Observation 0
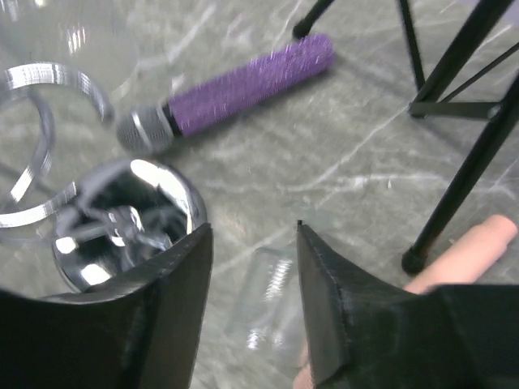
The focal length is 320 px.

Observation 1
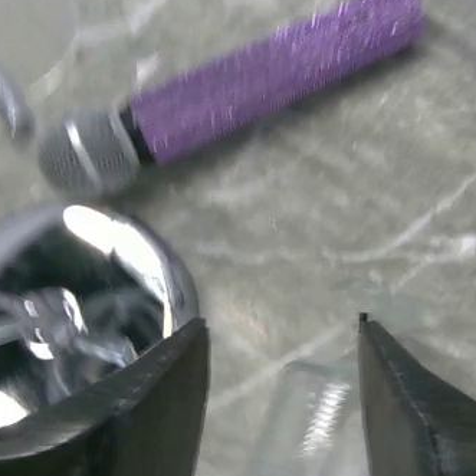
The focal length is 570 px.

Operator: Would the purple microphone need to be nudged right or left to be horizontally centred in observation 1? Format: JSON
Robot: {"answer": "right"}
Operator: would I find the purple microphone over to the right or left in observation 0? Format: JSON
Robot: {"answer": "left"}
